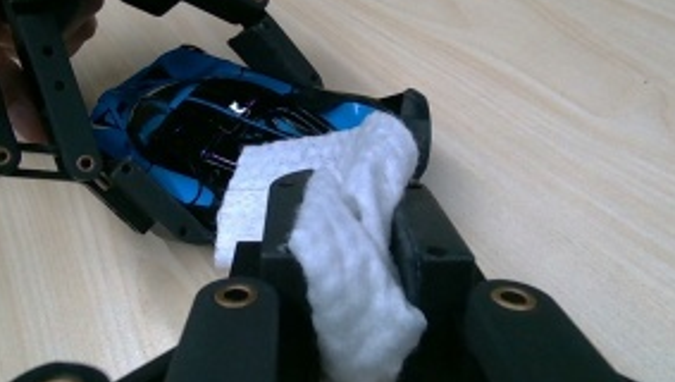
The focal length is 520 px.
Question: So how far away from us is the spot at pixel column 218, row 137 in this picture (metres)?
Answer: 0.173 m

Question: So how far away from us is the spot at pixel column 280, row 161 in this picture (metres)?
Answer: 0.120 m

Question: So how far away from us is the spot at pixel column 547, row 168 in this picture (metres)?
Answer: 0.181 m

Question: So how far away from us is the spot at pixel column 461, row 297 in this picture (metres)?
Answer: 0.078 m

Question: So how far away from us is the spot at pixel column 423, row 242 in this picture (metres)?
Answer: 0.080 m

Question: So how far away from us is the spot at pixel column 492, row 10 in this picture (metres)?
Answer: 0.235 m

